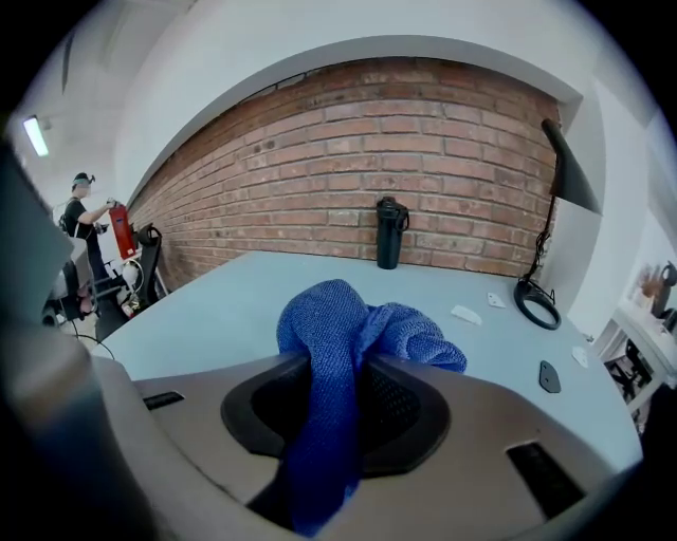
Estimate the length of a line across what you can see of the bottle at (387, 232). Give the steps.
Physical size: about 7.7 cm
Edges: (377, 232), (403, 232)
Apparent size = 403 - 377 = 26 px
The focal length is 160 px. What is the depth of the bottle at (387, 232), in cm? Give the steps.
Depth = focal length * physical size / apparent size = 160 * 7.7 / 26 = 47.4 cm
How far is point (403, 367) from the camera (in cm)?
7.0
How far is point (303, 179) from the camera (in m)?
0.523
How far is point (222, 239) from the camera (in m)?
0.789
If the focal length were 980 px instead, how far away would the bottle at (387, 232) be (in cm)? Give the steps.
Depth = focal length * physical size / apparent size = 980 * 7.7 / 26 = 290.2 cm
